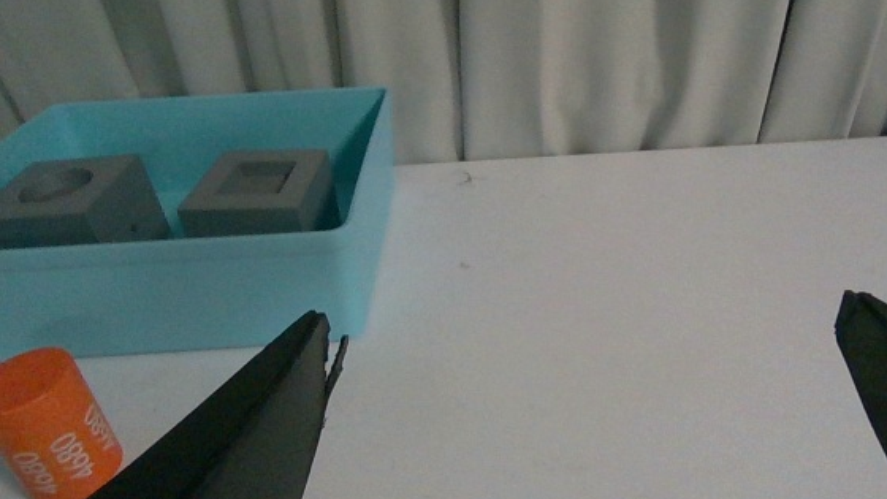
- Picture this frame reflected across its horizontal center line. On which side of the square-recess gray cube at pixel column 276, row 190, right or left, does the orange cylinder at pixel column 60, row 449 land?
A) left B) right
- A
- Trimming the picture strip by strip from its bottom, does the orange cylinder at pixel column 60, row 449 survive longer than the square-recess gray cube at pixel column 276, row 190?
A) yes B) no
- B
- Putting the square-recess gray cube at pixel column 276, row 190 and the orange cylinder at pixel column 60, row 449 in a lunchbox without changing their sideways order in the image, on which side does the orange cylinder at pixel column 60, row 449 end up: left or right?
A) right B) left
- B
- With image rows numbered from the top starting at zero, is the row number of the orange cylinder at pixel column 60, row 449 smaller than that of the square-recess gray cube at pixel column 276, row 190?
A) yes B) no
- B
